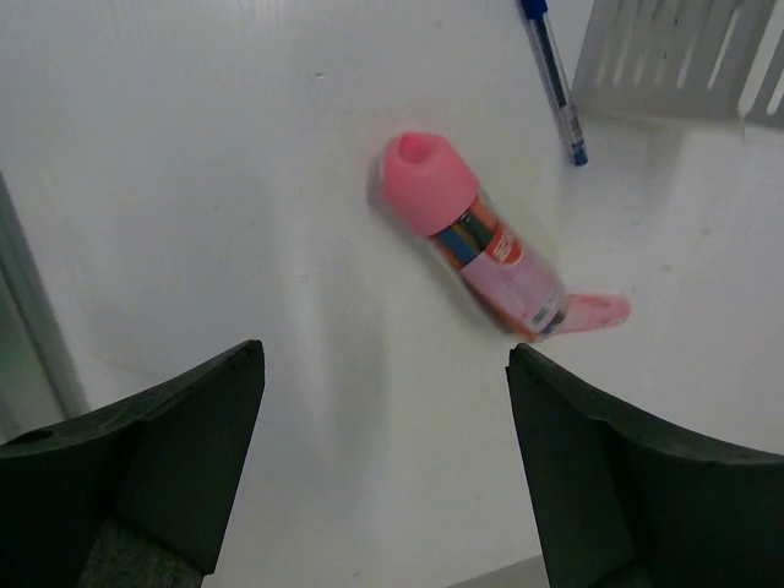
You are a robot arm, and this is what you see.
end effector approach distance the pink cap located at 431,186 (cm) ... 10
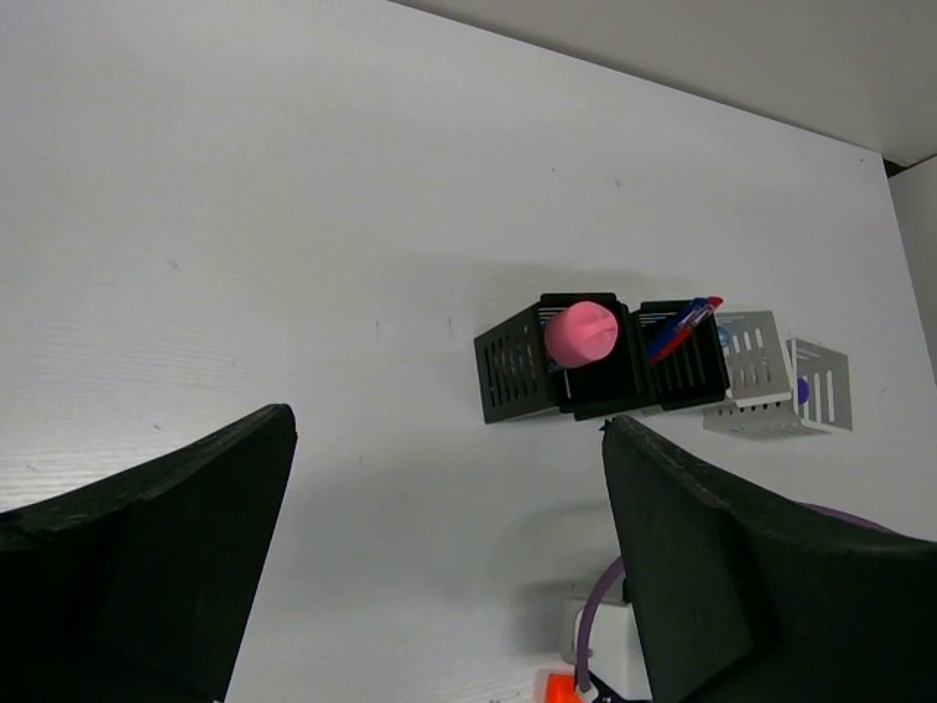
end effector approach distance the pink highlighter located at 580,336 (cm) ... 17
